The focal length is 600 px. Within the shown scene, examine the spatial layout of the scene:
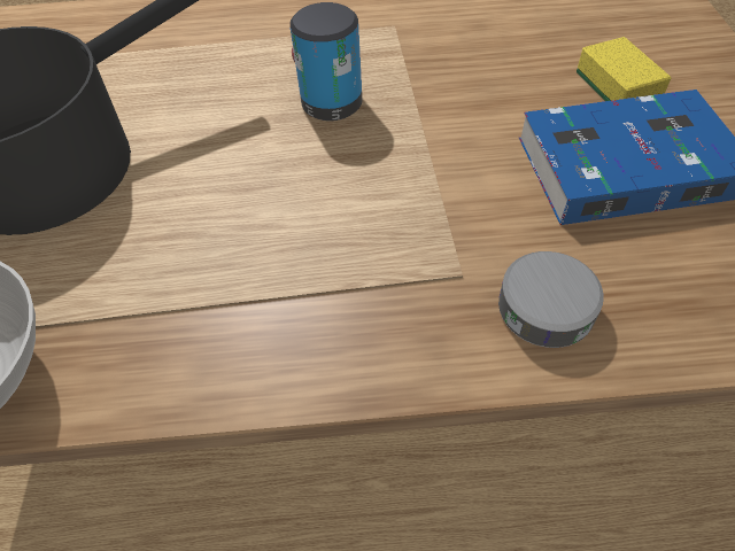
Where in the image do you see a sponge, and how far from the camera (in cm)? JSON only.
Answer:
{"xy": [620, 70], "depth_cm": 69.5}

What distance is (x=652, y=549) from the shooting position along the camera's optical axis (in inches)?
44.82

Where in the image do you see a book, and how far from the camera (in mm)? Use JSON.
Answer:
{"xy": [631, 156], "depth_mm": 607}

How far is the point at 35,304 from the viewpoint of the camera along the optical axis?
22.17 inches

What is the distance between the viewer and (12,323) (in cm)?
53.0

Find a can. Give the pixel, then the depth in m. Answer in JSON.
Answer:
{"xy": [550, 299], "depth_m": 0.507}

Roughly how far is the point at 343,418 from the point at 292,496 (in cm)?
81.9

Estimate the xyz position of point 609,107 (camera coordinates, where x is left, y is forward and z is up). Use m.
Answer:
(-0.264, 0.655, 0.184)

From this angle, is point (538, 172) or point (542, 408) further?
point (538, 172)

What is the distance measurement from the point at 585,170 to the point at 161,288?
430 mm

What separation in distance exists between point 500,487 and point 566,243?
2.576 feet

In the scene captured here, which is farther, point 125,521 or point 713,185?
point 125,521

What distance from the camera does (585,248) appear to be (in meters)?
0.58

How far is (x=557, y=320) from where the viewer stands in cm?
49.4

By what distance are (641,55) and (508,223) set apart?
29.6cm

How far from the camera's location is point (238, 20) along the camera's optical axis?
0.86 m

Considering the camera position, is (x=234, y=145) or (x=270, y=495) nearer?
(x=234, y=145)

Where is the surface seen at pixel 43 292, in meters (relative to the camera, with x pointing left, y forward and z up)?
(0.310, 0.572, -0.016)

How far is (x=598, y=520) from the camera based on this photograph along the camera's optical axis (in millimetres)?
1173

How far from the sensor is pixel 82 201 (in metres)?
0.62
